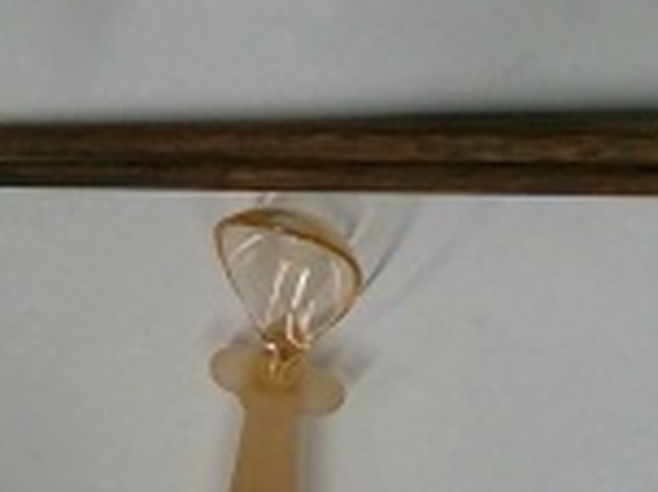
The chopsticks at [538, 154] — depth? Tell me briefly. About 14.8 cm from the camera.
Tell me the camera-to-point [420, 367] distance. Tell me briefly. About 19.8 cm.
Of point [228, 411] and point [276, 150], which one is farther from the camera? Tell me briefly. That's point [228, 411].
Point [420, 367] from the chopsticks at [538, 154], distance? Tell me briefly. My estimate is 6.5 cm.
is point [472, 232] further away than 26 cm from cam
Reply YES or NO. NO
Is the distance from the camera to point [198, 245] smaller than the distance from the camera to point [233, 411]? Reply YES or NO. YES
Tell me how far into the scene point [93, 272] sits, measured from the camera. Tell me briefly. Roughly 19.5 cm from the viewpoint.
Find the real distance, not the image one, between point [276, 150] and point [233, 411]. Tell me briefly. I get 8.2 cm.
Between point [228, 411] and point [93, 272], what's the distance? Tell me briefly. Looks like 4.7 cm.
